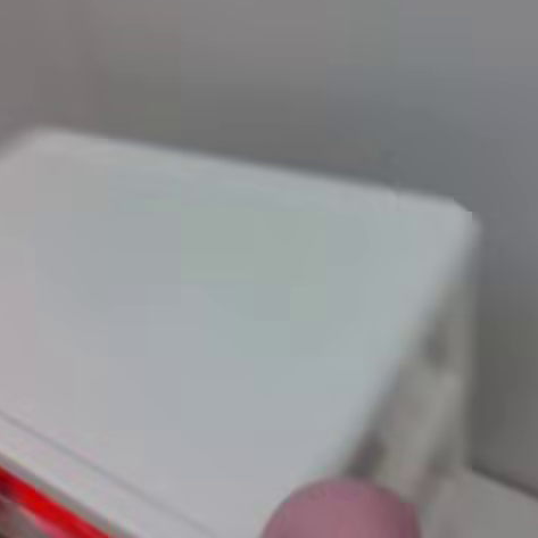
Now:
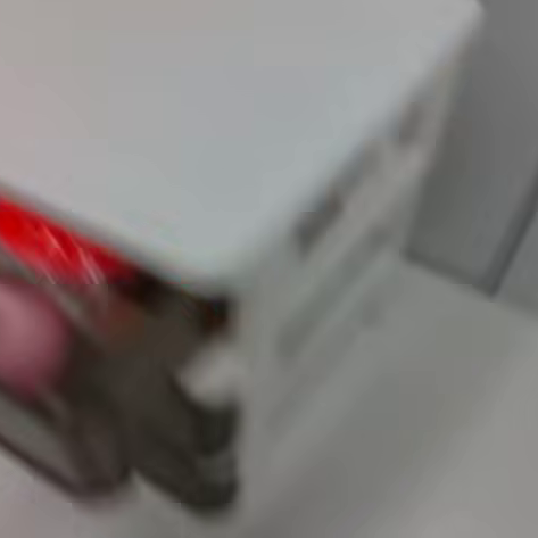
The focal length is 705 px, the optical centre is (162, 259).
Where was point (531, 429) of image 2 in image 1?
out of view
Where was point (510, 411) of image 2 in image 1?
out of view
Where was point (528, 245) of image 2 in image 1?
out of view
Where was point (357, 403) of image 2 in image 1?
out of view
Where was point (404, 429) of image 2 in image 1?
out of view
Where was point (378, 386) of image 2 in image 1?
out of view
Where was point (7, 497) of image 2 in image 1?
out of view
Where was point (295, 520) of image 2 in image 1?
out of view
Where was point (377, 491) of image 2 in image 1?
out of view
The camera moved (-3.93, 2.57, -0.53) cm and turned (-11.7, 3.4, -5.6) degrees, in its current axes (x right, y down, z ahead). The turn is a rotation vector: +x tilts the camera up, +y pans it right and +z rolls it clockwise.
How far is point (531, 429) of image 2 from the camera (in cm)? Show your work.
In image 1: out of view, so can't triangulate
Estimated depth ≈ 53.5 cm
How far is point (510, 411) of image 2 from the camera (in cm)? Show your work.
In image 1: out of view, so can't triangulate
Estimated depth ≈ 54.1 cm
